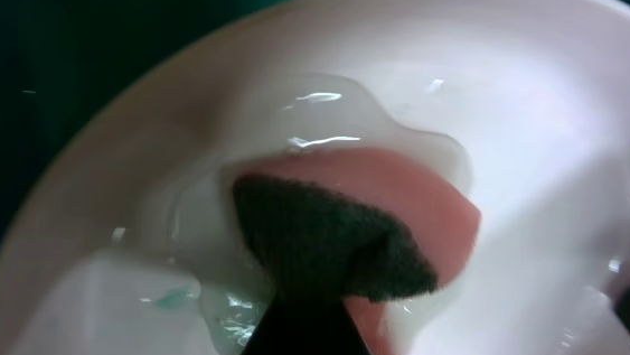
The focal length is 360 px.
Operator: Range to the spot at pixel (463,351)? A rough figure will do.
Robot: 12 centimetres
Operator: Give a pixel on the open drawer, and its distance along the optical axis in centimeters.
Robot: I can't tell, because I don't see any open drawer.
